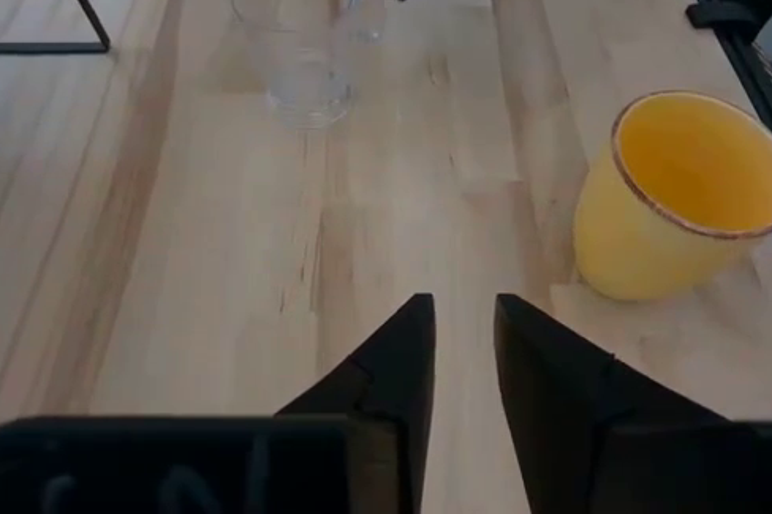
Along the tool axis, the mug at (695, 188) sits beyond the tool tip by 0.18 m.
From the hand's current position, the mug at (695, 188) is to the right.
